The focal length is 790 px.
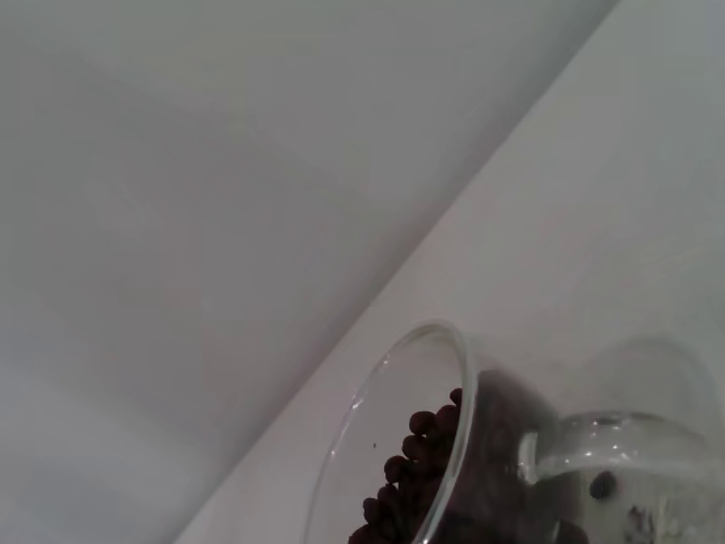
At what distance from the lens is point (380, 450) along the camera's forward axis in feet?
0.84

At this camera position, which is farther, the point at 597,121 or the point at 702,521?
the point at 597,121

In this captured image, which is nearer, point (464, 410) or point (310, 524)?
point (464, 410)

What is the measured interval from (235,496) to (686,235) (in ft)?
1.54

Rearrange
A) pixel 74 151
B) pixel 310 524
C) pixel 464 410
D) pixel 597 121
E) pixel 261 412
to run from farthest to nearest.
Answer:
pixel 261 412 → pixel 74 151 → pixel 597 121 → pixel 310 524 → pixel 464 410

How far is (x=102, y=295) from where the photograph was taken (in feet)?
1.88

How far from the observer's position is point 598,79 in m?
0.40

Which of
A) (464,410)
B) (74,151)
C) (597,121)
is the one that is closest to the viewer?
(464,410)

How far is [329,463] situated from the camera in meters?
0.26

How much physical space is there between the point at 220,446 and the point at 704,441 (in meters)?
0.51

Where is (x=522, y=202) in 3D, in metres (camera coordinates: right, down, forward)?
(0.083, -0.036, 0.411)

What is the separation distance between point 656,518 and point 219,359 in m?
0.44

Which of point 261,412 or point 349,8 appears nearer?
point 349,8

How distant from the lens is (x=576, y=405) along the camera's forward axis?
0.942 feet

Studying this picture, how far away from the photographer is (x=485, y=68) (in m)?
0.46

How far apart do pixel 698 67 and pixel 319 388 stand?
34.6 centimetres

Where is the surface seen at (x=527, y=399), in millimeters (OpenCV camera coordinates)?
(44, 34, 209)

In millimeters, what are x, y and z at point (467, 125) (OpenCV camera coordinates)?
(64, -89, 485)

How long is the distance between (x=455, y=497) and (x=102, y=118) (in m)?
0.38

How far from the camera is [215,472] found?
2.272 ft

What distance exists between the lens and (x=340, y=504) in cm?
25.2

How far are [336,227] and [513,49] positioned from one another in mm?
162

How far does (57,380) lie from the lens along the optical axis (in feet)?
2.05
